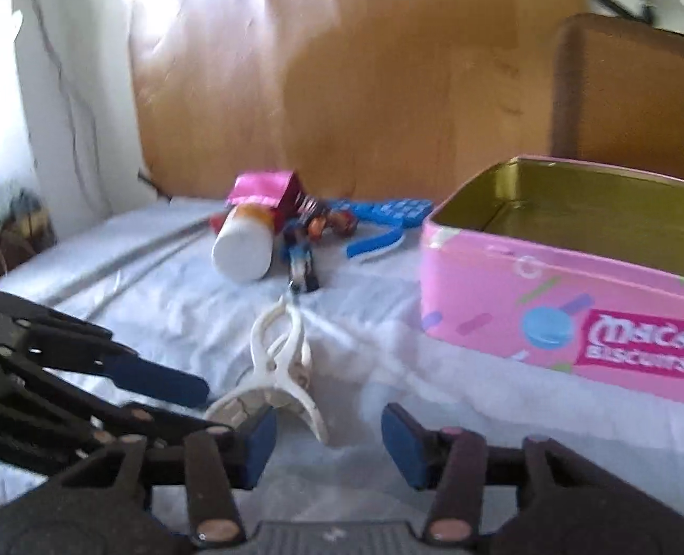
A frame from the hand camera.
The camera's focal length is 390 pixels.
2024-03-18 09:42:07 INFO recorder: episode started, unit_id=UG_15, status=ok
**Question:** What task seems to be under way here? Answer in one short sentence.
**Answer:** The robot seems to be tidying small items from the cloth, perhaps into the open container.

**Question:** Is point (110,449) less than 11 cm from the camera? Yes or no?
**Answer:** Yes.

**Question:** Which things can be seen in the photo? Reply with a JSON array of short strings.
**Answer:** ["pink tin", "white plastic clip", "white bottle or container", "shiny pink object", "blue objects", "black gripper fingers", "pale cloth", "brown panel"]

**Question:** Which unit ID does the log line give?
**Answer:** UG_15

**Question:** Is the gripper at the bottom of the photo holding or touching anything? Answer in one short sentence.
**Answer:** The gripper at the bottom is open and does not appear to be holding anything.

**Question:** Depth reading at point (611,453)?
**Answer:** 13.1 cm.

